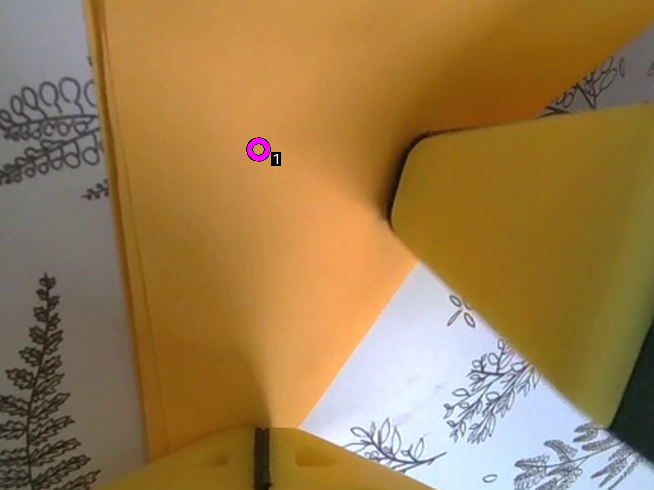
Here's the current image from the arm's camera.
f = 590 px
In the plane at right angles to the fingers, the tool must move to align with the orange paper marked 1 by 0.1 cm left and 4.9 cm up.
